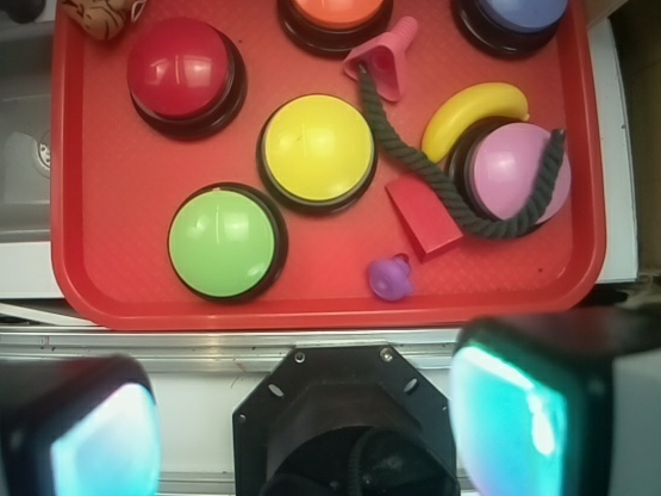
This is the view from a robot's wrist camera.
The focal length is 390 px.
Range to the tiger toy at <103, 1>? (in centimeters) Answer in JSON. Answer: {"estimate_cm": 25.4}
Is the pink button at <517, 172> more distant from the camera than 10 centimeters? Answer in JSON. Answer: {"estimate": true}
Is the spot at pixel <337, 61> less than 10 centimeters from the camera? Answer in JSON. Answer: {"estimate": false}
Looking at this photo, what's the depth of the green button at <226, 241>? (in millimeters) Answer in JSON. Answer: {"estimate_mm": 254}
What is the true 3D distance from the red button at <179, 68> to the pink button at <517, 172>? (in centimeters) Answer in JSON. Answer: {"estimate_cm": 23.4}
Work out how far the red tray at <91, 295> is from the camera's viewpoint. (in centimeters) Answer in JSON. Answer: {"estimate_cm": 27.3}
